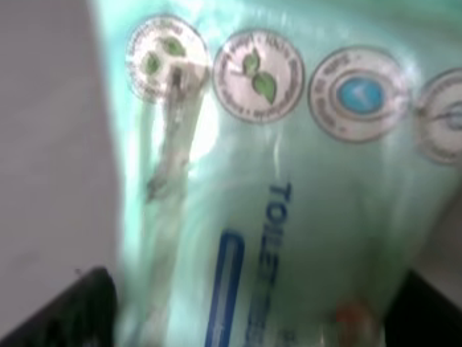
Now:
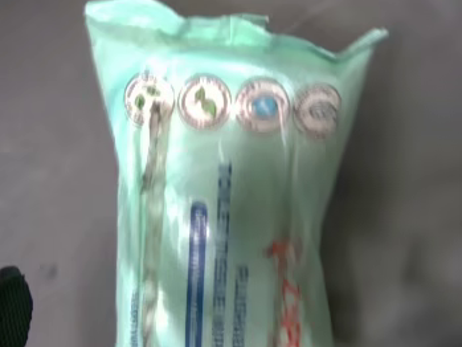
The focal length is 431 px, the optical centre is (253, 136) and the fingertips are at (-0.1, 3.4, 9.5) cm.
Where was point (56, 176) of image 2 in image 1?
[38, 144]
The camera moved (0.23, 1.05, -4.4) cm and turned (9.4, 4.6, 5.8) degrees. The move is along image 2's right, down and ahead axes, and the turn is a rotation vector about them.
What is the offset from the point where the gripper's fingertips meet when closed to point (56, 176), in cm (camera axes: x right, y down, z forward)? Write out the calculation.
Same point in image 1: (38, 144)
Lens distortion: small
With the camera's turn undone = (38, 144) rotated by (-9.4, -4.6, -5.8) degrees = (-7, 243)
Parallax in y = 243 − 176 = 67 px
Pixels from centre = 243 − 136 = 107 px
Depth = (focal length × move down − pixels from centre × move ahead) ÷ parallax = (431 × 1.05 − 107 × (-4.4)) ÷ 67 = (452.55 − (-470.8)) ÷ 67 = 923.35 ÷ 67 = 13.8 cm
Right of the camera = (x − centre x) × depth ÷ focal length = (56 − 253) × 13.8 ÷ 431 = -6.3 cm
Down from the camera = (y − centre y) × depth ÷ focal length = (176 − 136) × 13.8 ÷ 431 = 1.3 cm
Offset = (right, down, depth) − fingertips = (-6.3, 1.3, 13.8) − (-0.1, 3.4, 9.5) = (-6.2, -2.1, 4.3) cm
Between the fingers? no
